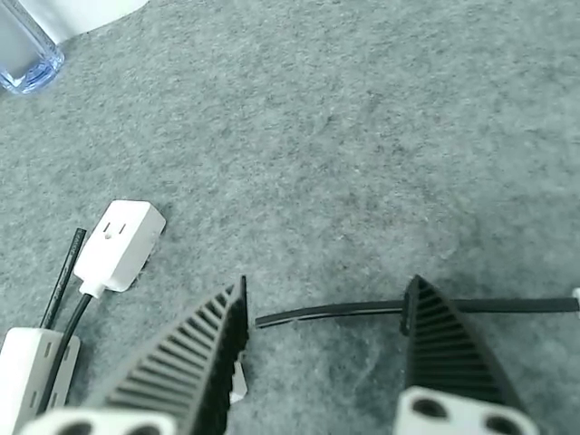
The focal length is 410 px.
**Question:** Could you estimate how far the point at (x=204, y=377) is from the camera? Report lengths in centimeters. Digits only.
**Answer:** 8.5

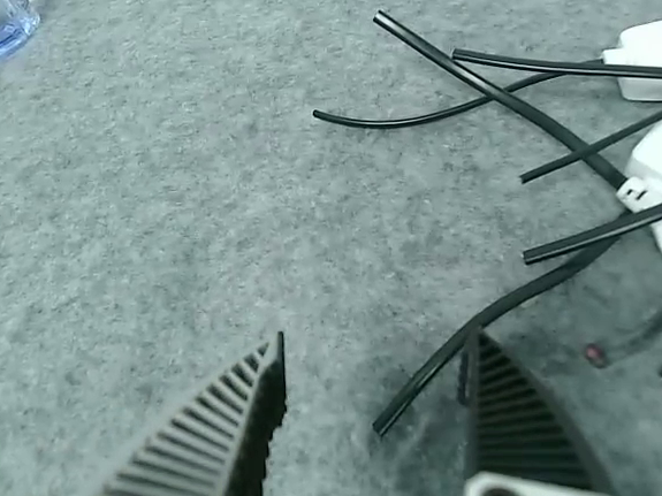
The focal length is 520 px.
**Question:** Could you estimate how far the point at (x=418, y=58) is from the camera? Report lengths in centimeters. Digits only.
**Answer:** 27.1

